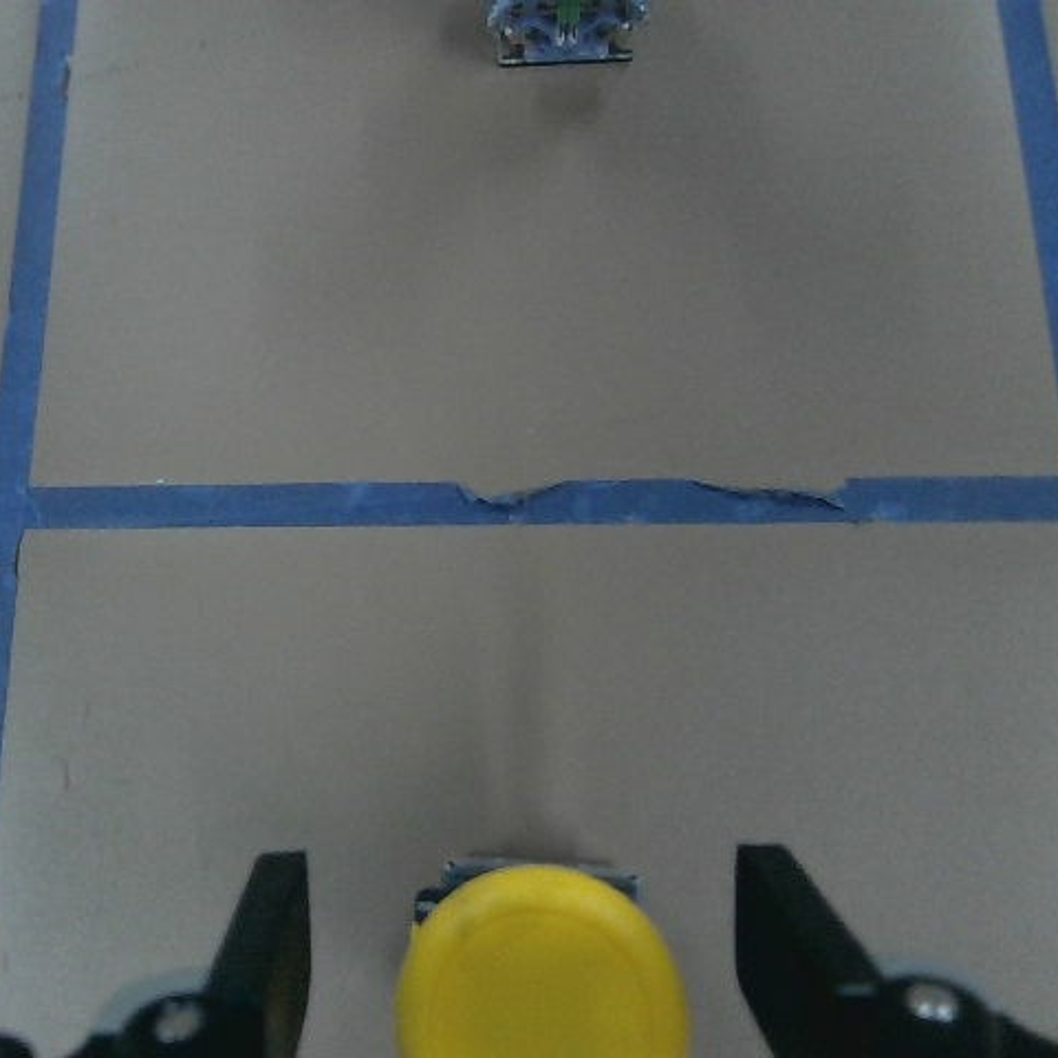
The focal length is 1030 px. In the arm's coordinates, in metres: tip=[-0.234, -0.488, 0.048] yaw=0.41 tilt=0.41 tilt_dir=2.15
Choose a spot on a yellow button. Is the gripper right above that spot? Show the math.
Yellow button: at (538, 964)
Spot straight below the gripper: (518, 898)
Gap right in the image ≈ 0.003 m
Gap up in the image ≈ -0.007 m
Image right, in the arm's axes = (cos(yaw), sin(yaw)) = (cos(0.41), sin(0.41)) = (0.917, 0.399)
Image up, in the arm's axes = (-sin(yaw), cos(yaw)) = (-0.399, 0.917)
Move = gap right * image right + gap up * image up = 0.003 * (0.917, 0.399) + (-0.007) * (-0.399, 0.917) = (0.006, -0.005) m
Target = tip + move = (-0.234, -0.488) + (0.006, -0.005) = (-0.228, -0.493) m
Distance to move = sqrt(0.006^2 + (-0.005)^2) = 0.008 m
Lined up (within 0.02 m)? 0.008 < 0.02, so yes
